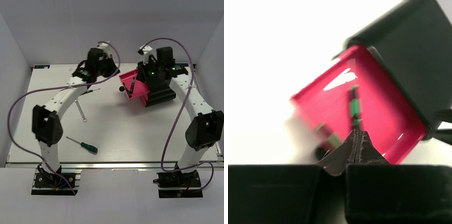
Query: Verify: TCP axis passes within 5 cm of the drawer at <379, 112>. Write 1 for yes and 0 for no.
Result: 0
